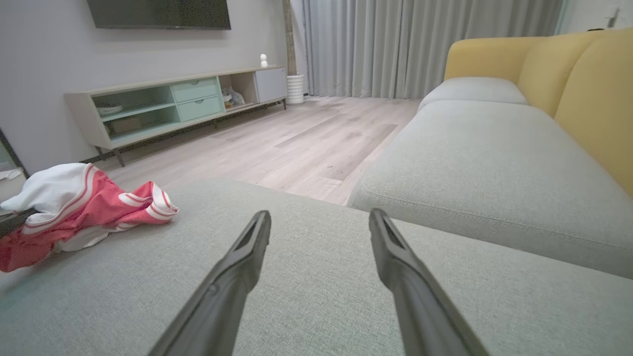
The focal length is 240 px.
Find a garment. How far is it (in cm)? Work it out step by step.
Pixel: (84, 208)
Opposite edges: (65, 163), (91, 246)
Size in pixels = sqrt((91 - 65)^2 + (246 - 163)^2) = 87 px
Real size ≈ 13.2 cm
Depth = focal length * real size / size in pixels = 240 * 13.2 / 87 = 36.4 cm
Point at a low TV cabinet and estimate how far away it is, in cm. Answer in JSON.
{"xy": [163, 104], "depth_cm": 188.0}
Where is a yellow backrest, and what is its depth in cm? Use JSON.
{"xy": [583, 89], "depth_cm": 85.0}
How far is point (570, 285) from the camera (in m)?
0.256
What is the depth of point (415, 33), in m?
2.953
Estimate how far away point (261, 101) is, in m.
2.683
